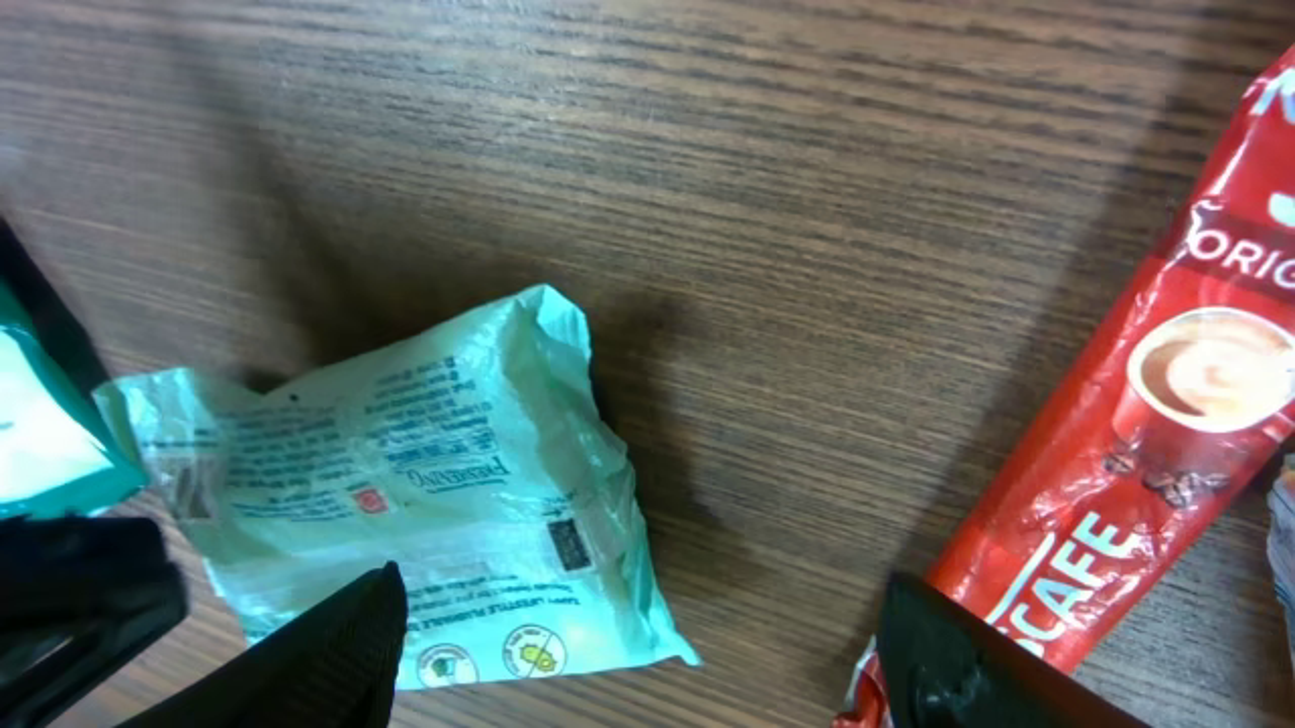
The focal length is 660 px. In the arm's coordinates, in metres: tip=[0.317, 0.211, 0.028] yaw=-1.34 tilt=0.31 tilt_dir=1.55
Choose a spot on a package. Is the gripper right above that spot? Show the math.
Package: pixel (429, 458)
Going straight down, the gripper lands at: (701, 470)
Error right in the image ~ -0.044 m
Error up in the image ~ 0.009 m
Image right, in the arm's axes = (cos(yaw), sin(yaw)) = (cos(-1.34), sin(-1.34)) = (0.229, -0.973)
Image up, in the arm's axes = (-sin(yaw), cos(yaw)) = (0.973, 0.229)
Move = error right * image right + error up * image up = -0.044 * (0.229, -0.973) + 0.009 * (0.973, 0.229) = (-0.001, 0.045) m
Target = tip + move = (0.317, 0.211) + (-0.001, 0.045) = (0.316, 0.256) m
Distance to move = sqrt((-0.001)**2 + 0.045**2) = 0.045 m
Lined up (within 0.02 m)? 0.045 >= 0.02, so no
